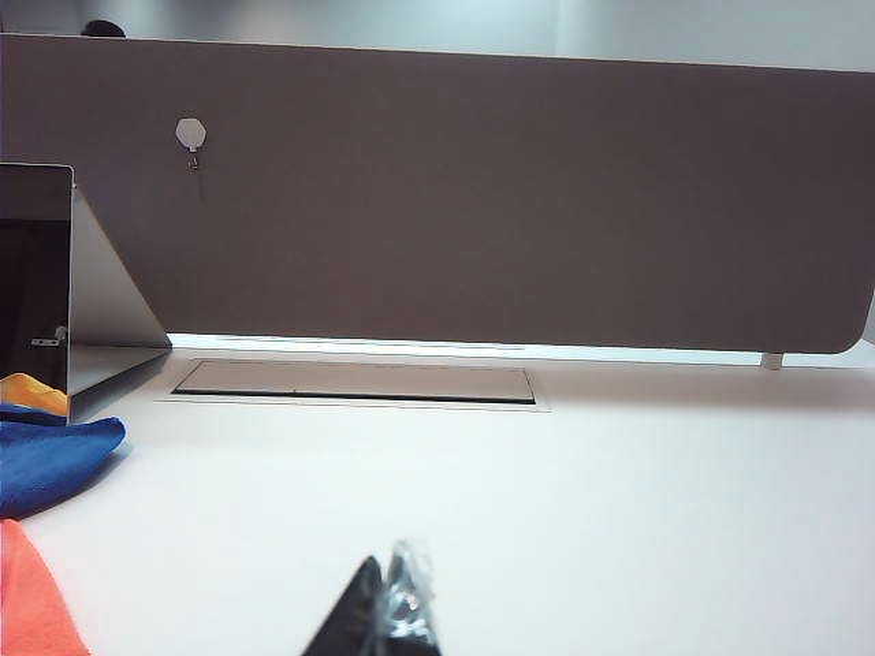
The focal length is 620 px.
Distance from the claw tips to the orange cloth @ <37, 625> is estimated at 31.7 cm.
